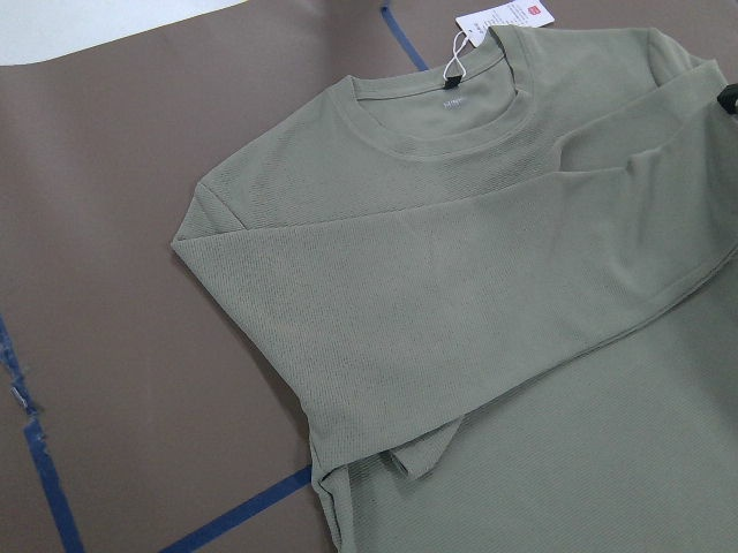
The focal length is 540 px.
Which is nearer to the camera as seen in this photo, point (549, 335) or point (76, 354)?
point (76, 354)

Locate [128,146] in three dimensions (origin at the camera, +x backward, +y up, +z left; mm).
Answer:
(-428, 106, 192)

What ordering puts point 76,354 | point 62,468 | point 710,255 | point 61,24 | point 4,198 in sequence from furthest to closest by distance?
point 61,24 > point 710,255 > point 4,198 > point 76,354 > point 62,468

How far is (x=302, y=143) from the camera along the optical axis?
0.450m

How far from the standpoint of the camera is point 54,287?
377 millimetres

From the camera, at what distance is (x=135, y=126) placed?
0.436 meters

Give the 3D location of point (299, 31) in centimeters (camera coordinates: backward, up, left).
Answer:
(-49.8, 23.1, 6.5)

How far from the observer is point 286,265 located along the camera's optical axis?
405mm

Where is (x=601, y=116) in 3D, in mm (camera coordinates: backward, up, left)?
(-506, 154, -219)

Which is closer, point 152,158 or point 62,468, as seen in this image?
point 62,468

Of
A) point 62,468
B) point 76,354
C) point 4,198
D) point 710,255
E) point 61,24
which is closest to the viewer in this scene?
point 62,468

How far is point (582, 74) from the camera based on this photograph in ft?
1.722

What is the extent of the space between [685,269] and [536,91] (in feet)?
0.684

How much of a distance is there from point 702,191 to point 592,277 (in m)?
0.154

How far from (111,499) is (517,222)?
0.356 meters

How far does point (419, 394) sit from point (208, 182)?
0.231m

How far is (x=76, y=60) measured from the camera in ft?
1.488

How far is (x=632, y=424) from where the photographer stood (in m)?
0.390

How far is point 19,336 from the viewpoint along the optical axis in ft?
1.184

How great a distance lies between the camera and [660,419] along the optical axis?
0.394 metres

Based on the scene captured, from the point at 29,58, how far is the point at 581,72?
1.896ft

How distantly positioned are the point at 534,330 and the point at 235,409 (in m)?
0.226

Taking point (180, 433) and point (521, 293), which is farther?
point (521, 293)
